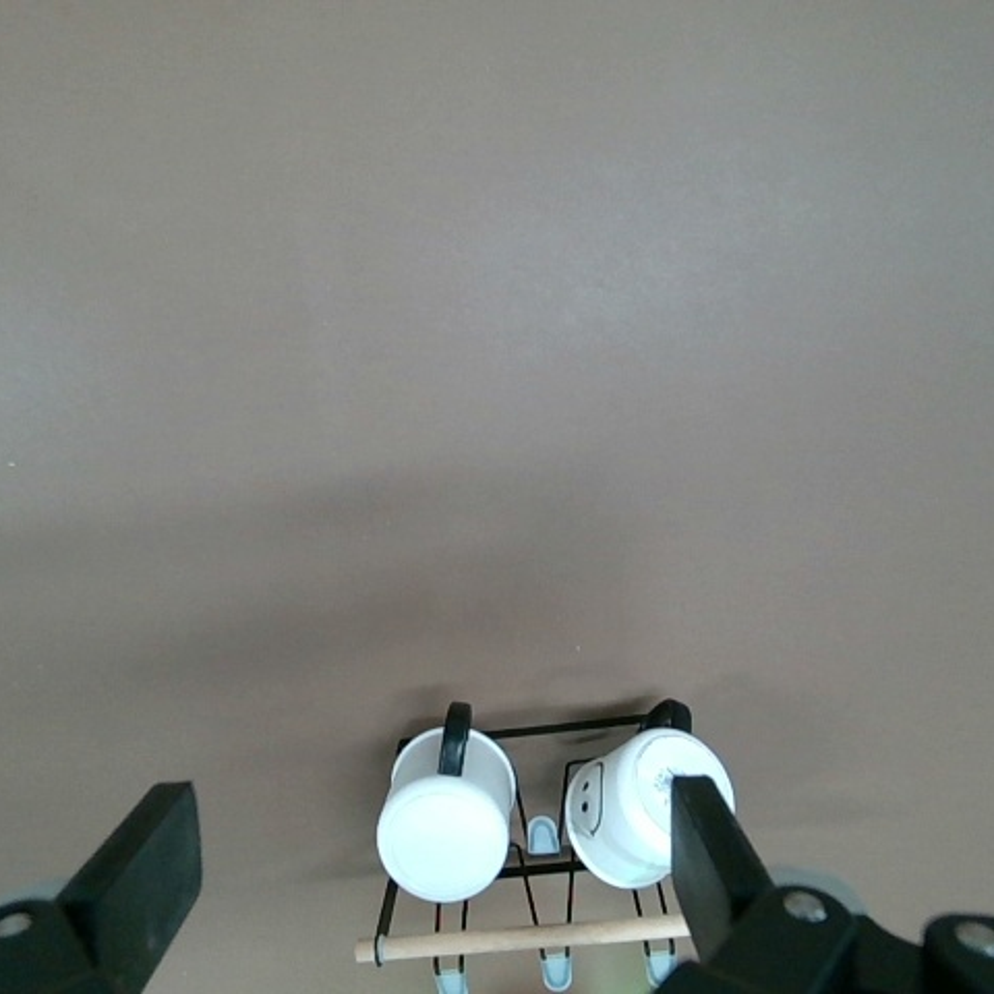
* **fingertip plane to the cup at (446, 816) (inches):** 13.8
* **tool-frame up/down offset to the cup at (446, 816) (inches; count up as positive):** -7.6
